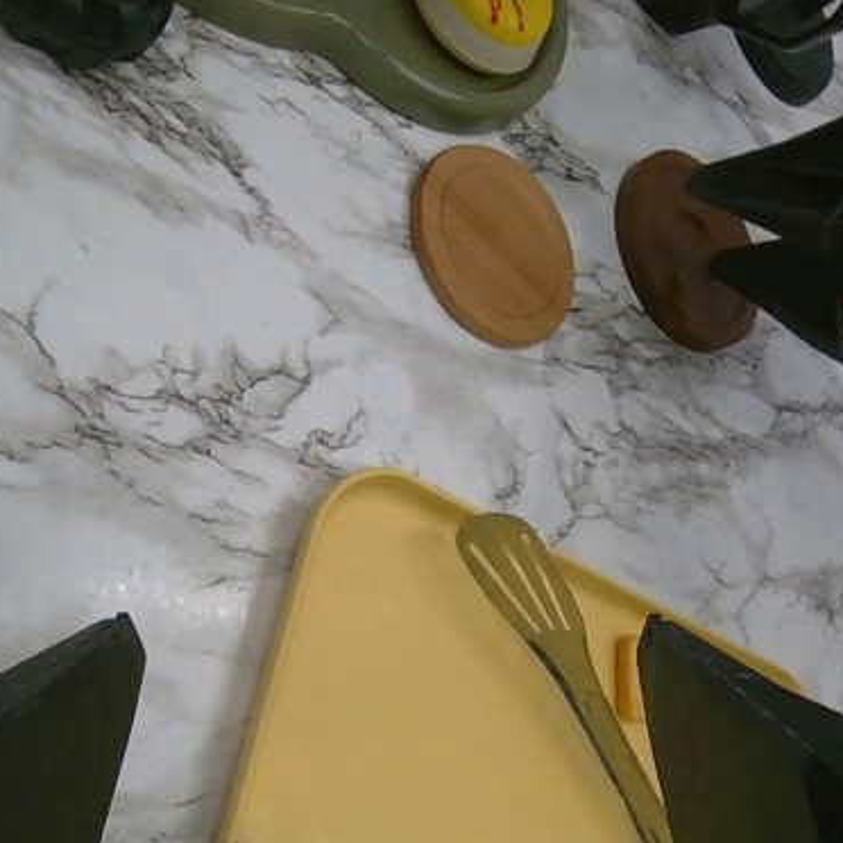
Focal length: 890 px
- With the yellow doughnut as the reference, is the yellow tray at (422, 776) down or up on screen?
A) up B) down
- B
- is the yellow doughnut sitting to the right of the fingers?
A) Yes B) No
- A
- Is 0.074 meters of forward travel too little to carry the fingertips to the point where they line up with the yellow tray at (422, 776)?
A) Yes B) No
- B
